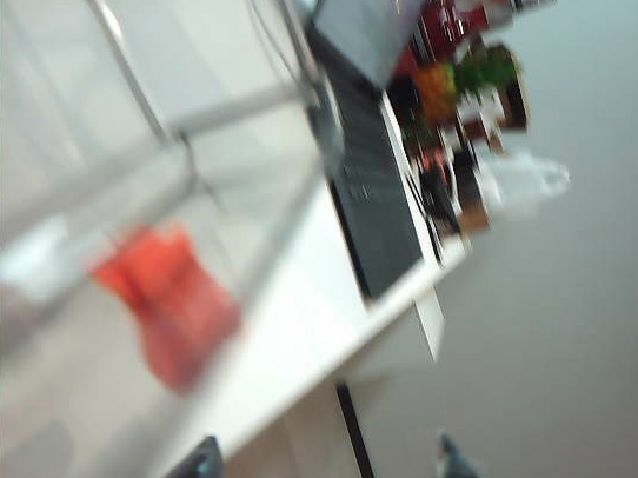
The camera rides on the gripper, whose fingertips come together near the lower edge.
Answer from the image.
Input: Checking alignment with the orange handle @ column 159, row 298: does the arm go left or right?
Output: left
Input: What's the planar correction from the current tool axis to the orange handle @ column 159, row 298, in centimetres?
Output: left: 6.9 cm and down: 3.0 cm
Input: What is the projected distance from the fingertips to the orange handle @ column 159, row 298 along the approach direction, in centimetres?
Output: 9.0 cm
